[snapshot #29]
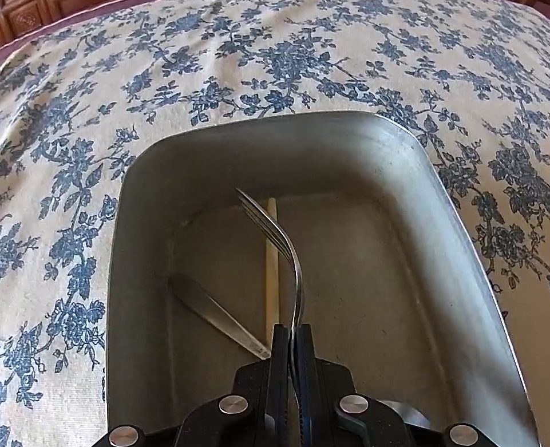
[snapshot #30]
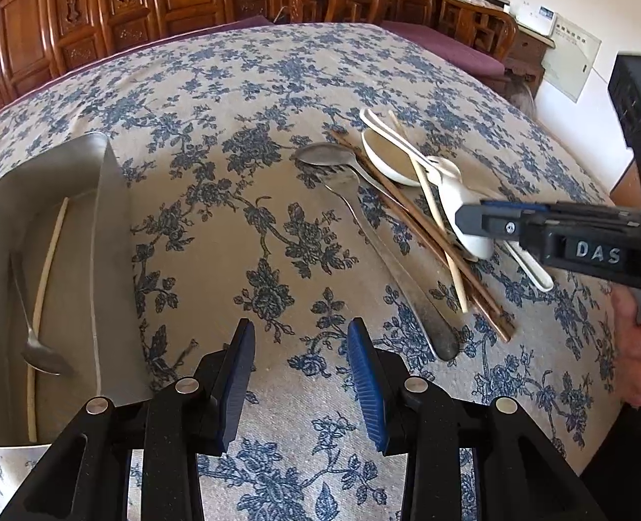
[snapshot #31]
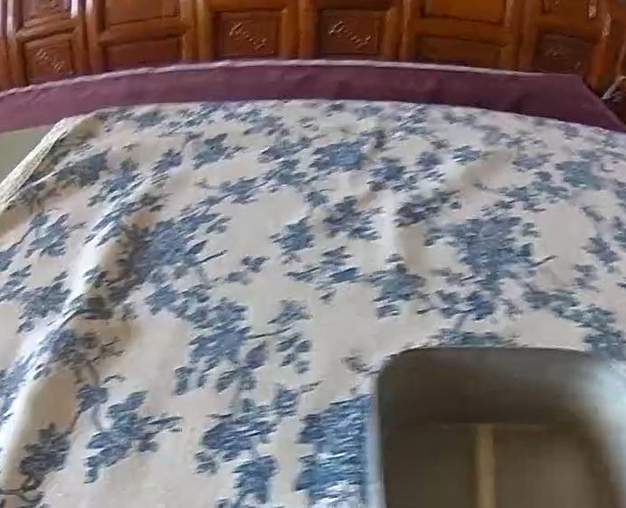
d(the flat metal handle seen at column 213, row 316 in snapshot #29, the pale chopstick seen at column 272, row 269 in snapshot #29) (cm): 3.4
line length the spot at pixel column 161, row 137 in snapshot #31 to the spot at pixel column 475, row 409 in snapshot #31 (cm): 41.9
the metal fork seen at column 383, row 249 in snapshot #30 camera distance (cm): 19.6
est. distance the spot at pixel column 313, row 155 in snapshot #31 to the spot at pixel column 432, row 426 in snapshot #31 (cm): 31.2
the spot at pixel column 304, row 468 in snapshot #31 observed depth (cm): 24.0
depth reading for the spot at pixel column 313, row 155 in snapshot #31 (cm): 50.4
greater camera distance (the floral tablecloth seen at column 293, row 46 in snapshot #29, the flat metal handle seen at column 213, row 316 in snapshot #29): floral tablecloth
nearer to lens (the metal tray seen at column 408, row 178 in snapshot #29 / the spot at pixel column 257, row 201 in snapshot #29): metal tray seen at column 408, row 178 in snapshot #29
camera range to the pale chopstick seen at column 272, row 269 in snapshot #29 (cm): 16.2
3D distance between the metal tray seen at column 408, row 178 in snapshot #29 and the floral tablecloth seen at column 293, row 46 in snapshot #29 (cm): 21.7
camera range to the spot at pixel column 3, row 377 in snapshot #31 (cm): 29.1
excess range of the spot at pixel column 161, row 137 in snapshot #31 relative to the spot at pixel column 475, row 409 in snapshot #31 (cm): 29.5
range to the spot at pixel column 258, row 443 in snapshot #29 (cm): 6.9
